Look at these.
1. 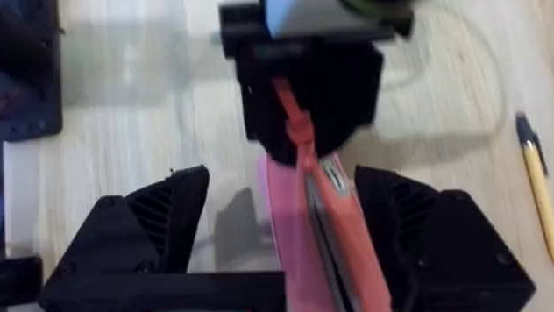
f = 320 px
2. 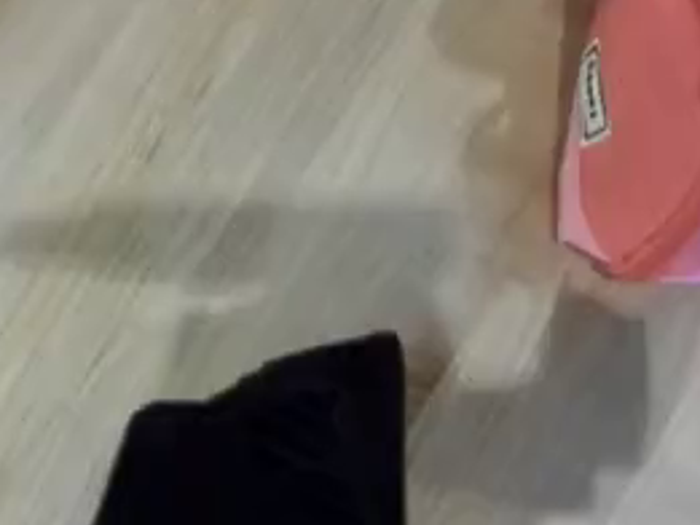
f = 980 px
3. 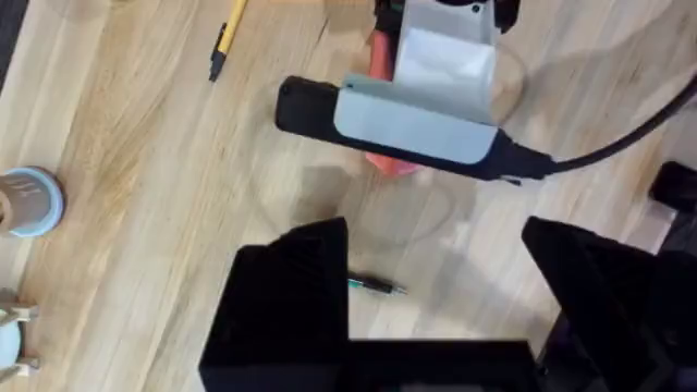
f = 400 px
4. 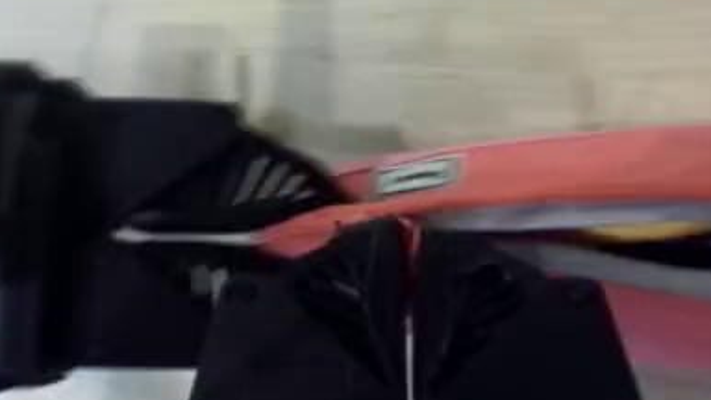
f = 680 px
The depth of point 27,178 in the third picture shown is 439 mm.
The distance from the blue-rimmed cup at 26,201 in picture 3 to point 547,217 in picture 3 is 571 mm.
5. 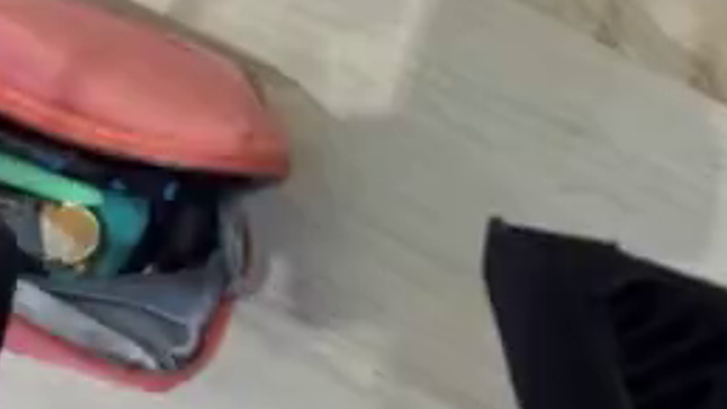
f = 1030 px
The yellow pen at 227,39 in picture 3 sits 434 mm from the camera.
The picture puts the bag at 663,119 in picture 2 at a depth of 334 mm.
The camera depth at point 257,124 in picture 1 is 207 mm.
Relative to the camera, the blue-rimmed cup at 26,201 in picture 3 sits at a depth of 420 mm.
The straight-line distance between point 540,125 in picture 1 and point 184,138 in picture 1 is 357 mm.
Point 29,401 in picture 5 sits 380 mm from the camera.
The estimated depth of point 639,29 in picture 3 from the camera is 431 mm.
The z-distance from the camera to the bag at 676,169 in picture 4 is 210 mm.
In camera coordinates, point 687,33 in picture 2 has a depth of 323 mm.
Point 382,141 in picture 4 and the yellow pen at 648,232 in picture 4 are 156 mm apart.
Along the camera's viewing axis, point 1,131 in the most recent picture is 320 mm out.
